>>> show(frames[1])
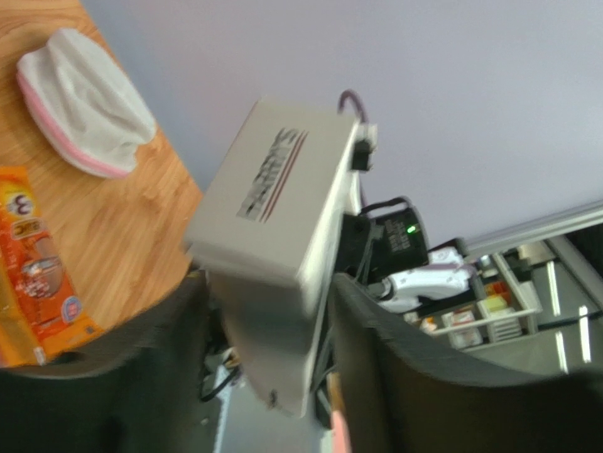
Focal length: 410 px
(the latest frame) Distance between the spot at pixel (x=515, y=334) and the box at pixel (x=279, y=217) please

roughly 4936 millimeters

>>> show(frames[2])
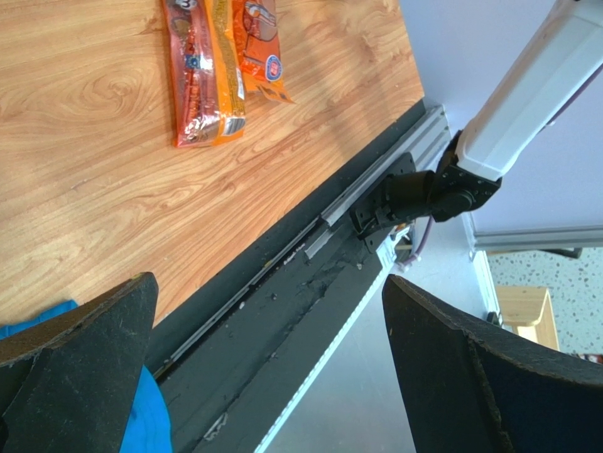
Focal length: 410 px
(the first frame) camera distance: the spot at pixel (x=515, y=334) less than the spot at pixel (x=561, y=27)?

nope

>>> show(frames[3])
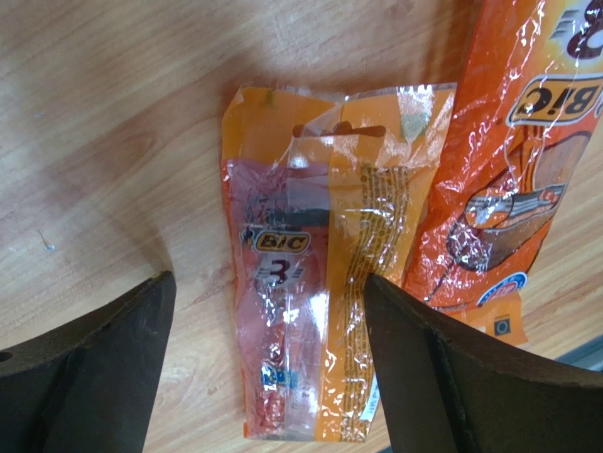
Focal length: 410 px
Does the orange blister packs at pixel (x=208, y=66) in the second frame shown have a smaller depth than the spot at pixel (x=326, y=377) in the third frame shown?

nope

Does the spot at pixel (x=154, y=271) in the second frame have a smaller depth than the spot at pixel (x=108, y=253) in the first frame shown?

yep

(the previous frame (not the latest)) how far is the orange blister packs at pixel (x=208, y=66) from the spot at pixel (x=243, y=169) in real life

roughly 98 millimeters

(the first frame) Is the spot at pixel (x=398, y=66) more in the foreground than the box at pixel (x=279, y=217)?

nope

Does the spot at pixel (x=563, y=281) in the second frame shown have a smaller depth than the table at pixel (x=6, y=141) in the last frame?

nope

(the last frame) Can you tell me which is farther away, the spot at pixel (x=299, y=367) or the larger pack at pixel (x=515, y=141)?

the spot at pixel (x=299, y=367)

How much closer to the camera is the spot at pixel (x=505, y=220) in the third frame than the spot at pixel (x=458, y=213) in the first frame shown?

719 millimeters

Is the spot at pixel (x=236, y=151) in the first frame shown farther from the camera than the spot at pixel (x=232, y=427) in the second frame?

nope

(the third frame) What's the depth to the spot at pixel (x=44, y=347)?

roughly 75 millimeters

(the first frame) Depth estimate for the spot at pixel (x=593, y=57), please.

roughly 688 millimeters

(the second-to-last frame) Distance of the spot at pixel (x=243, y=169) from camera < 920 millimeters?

yep

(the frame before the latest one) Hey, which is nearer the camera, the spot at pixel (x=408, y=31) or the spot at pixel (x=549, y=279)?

the spot at pixel (x=408, y=31)

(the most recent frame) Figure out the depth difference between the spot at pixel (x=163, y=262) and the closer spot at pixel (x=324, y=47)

roughly 23 millimeters

